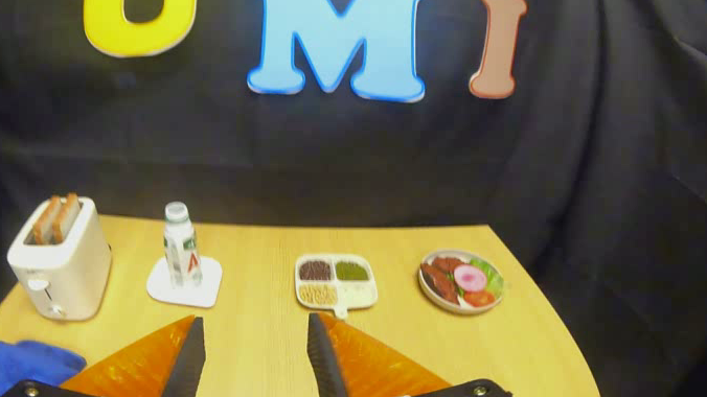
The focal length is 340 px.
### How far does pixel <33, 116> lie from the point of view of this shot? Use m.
About 0.456 m from the camera.

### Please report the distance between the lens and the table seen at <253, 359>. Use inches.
That's 17.2 in.

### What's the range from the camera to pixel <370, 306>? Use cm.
59.3 cm, roughly.

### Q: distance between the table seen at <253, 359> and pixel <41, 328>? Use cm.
It's about 35.7 cm.

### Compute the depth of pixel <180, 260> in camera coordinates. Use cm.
Somewhere near 45.1 cm.

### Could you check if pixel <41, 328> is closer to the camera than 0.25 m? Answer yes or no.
No.

